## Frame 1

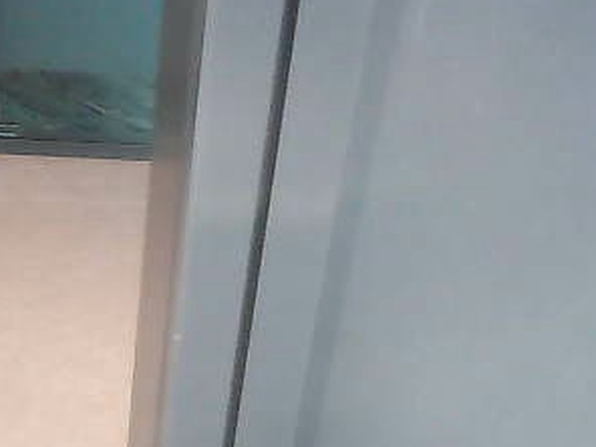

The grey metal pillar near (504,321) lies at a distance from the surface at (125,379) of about 139.4 centimeters.
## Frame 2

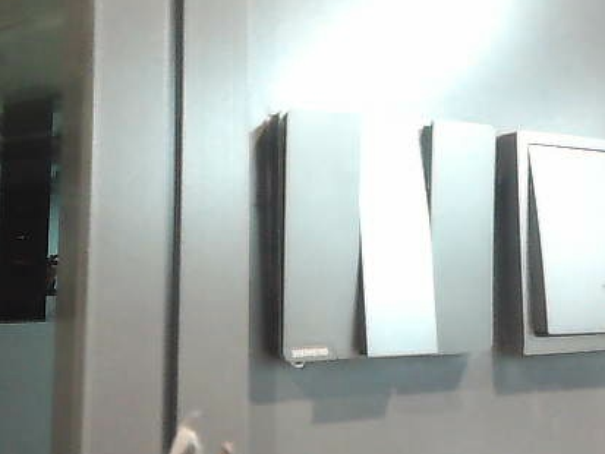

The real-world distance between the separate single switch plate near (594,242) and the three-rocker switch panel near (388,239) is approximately 9.8 centimeters.
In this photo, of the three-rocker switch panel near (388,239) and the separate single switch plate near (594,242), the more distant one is the separate single switch plate.
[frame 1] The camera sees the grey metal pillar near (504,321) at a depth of 36.3 centimeters.
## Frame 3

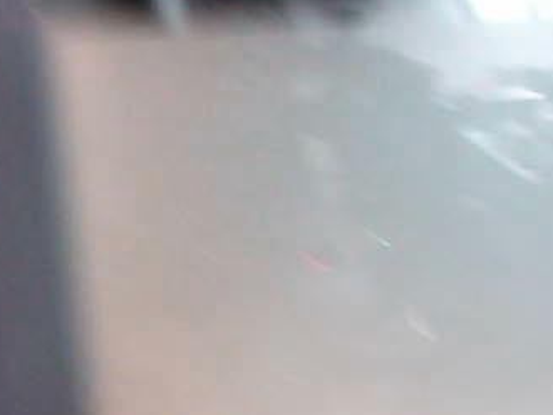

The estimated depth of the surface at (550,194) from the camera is 44.9 centimeters.
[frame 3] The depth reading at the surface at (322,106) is 47.0 centimeters.
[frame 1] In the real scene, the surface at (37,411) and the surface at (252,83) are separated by 138.2 centimeters, point to point.
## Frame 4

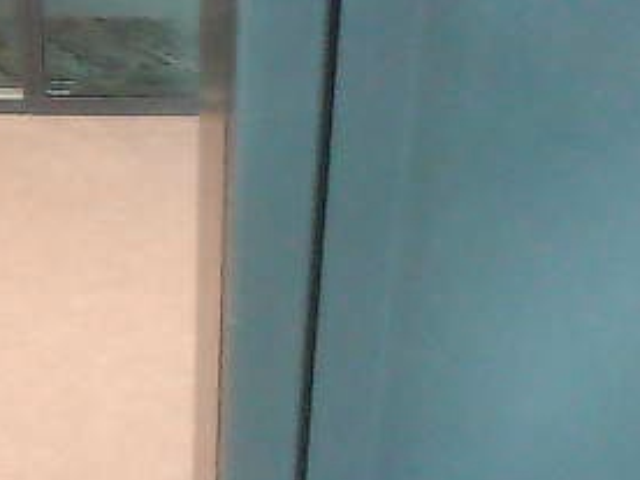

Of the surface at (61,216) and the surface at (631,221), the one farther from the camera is the surface at (61,216).
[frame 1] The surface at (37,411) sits 154.5 centimeters from the camera.
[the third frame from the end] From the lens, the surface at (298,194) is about 22.4 centimeters away.
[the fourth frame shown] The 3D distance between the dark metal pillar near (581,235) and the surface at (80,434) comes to 130.8 centimeters.
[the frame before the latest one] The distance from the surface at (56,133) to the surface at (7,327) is 12.2 centimeters.
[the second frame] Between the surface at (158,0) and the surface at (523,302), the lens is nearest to the surface at (158,0).
